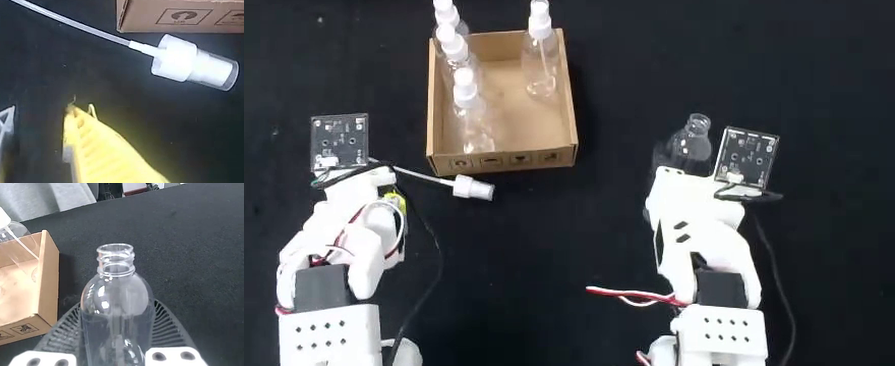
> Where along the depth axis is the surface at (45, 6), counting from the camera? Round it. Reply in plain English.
In camera coordinates, the surface at (45, 6) has a depth of 23 centimeters.
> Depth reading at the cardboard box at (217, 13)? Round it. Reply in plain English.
The depth of the cardboard box at (217, 13) is 20 centimeters.
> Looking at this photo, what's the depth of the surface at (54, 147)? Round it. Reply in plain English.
The depth of the surface at (54, 147) is 21 centimeters.
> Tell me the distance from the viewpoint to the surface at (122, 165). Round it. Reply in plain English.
Judging by eye, the surface at (122, 165) is 11 centimeters from the camera.
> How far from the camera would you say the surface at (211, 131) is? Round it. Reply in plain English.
The distance between the lens and the surface at (211, 131) is 22 centimeters.
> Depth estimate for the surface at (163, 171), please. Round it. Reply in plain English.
The surface at (163, 171) sits 22 centimeters from the camera.
